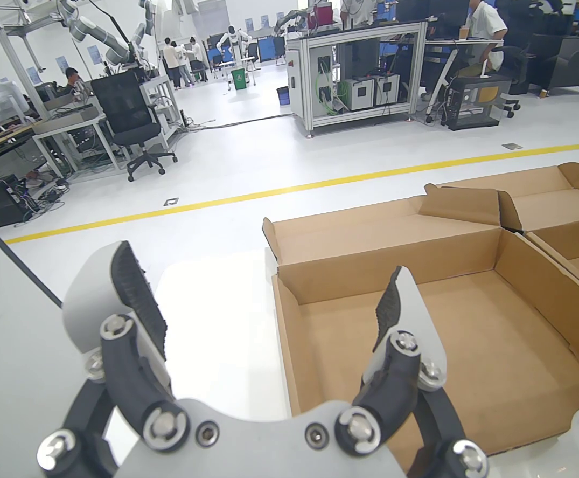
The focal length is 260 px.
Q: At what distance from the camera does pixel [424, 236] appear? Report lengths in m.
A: Approx. 0.377 m
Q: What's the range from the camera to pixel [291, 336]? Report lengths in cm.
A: Approx. 26.7 cm
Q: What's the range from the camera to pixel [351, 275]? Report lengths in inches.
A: Approx. 14.5 in
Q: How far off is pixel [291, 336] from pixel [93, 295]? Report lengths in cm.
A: Approx. 21.9 cm
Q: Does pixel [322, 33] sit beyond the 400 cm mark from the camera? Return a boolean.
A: False
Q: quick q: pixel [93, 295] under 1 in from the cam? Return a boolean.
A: False
